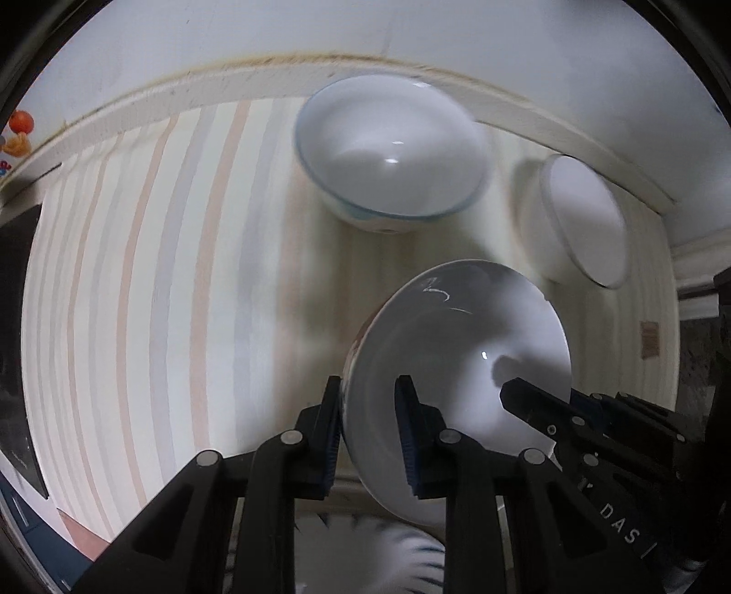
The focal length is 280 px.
In the real scene, the spot at pixel 339,213 and the plain white ceramic bowl near 457,365 are separated by 12.5 cm, point to point.
The photo places the plain white ceramic bowl near 457,365 at a depth of 14.4 cm.
The estimated depth of the striped tabletop near 151,283 from the camera is 17.4 cm.
The photo places the spot at pixel 339,213 at a depth of 18.5 cm.
The spot at pixel 512,95 lies at roughly 19.0 cm from the camera.
The distance from the camera to the spot at pixel 376,141 is 19.9 cm.
